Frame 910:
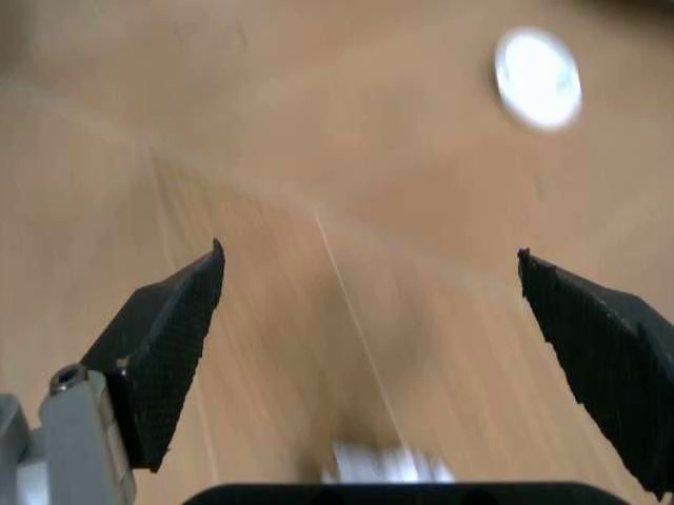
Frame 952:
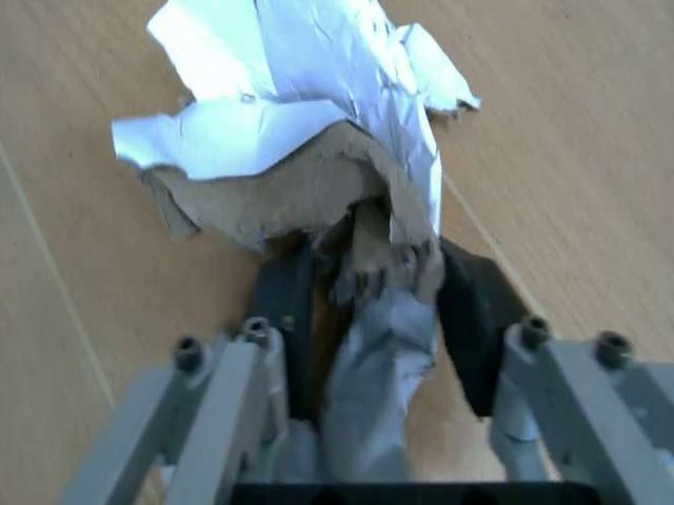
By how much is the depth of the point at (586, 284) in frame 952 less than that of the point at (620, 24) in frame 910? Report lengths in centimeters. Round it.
31 cm
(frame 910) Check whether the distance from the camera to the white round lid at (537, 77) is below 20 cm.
no
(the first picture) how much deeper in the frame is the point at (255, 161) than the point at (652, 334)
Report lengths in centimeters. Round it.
28 cm
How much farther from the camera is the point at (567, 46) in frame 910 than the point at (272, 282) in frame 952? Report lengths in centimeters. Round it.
31 cm
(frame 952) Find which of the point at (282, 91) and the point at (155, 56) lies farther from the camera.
the point at (155, 56)
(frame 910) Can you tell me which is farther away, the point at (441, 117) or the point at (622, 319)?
the point at (441, 117)
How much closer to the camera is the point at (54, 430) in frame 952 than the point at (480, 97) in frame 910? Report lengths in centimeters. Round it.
26 cm
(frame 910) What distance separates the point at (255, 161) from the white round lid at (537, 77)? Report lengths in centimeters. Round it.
33 cm
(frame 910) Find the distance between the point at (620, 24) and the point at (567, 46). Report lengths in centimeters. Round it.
8 cm
